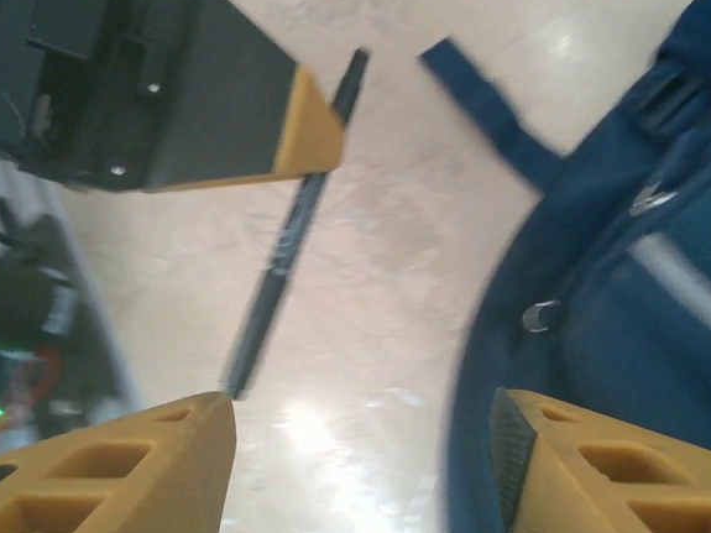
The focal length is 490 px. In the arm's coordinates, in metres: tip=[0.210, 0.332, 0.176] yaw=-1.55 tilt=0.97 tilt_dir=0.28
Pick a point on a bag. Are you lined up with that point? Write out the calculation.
Bag: at (618, 312)
Spot straight below the gripper: (460, 442)
Offset right in the image ≈ 0.059 m
Offset up in the image ≈ 0.039 m
Image right, in the arm's axes = (cos(yaw), sin(yaw)) = (cos(-1.55), sin(-1.55)) = (0.021, -1.000)
Image up, in the arm's axes = (-sin(yaw), cos(yaw)) = (1.000, 0.021)
Move = offset right × image right + offset up × image up = 0.059 × (0.021, -1.000) + 0.039 × (1.000, 0.021) = (0.040, -0.058) m
Goal = tip + move = (0.210, 0.332) + (0.040, -0.058) = (0.250, 0.274) m
Distance to move = √(0.040² + (-0.058)²) = 0.070 m
Lined up (within 0.02 m)? 0.070 ≥ 0.02, so no
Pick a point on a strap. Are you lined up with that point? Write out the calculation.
Strap: at (536, 163)
Spot straight below the gripper: (460, 442)
Offset right in the image ≈ 0.043 m
Offset up in the image ≈ 0.147 m
Image right, in the arm's axes = (cos(yaw), sin(yaw)) = (cos(-1.55), sin(-1.55)) = (0.021, -1.000)
Image up, in the arm's axes = (-sin(yaw), cos(yaw)) = (1.000, 0.021)
Move = offset right × image right + offset up × image up = 0.043 × (0.021, -1.000) + 0.147 × (1.000, 0.021) = (0.148, -0.040) m
Goal = tip + move = (0.210, 0.332) + (0.148, -0.040) = (0.358, 0.292) m
Distance to move = √(0.148² + (-0.040)²) = 0.153 m
Lined up (within 0.02 m)? 0.153 ≥ 0.02, so no
